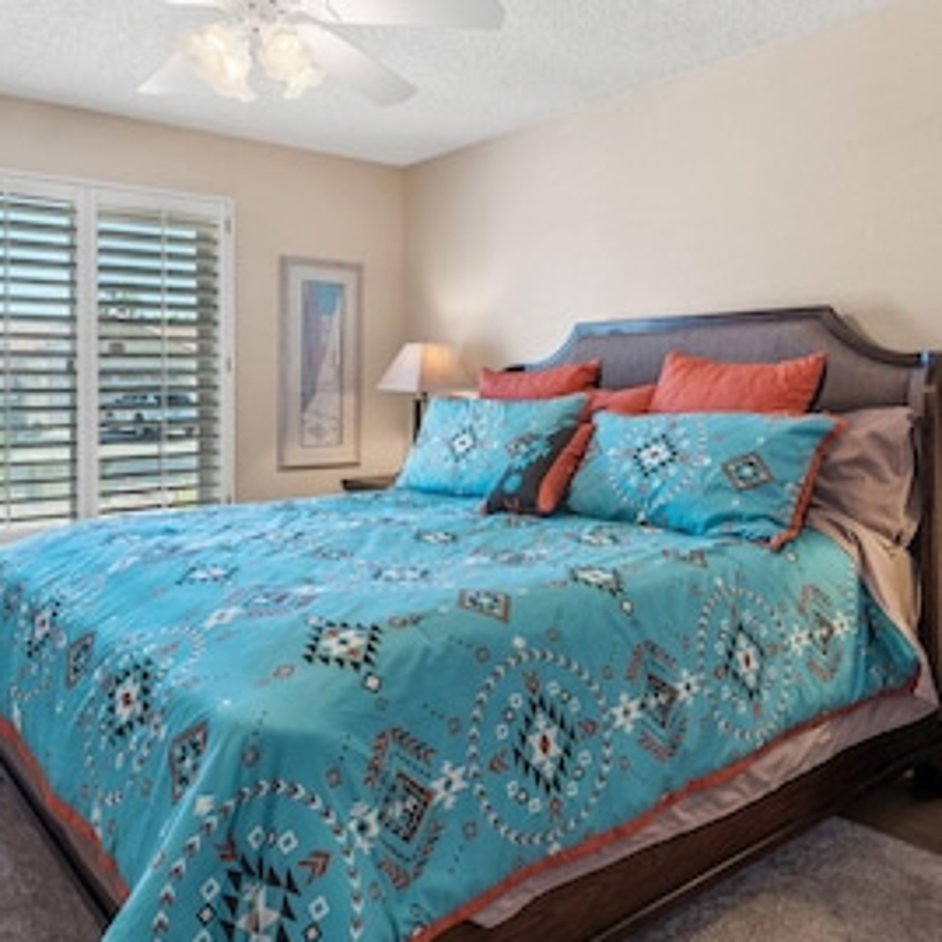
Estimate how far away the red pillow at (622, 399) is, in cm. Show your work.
Edge pixels: (590, 402), (654, 395)
Real span ~ 23.5 cm
Span in the image = sqrt((654 - 590)**2 + (402 - 395)**2) = 64 px
Focal length ~ 960 px
Distance from the camera = focal length * real span / span in the image = 960 * 23.5 / 64 = 352.5 cm
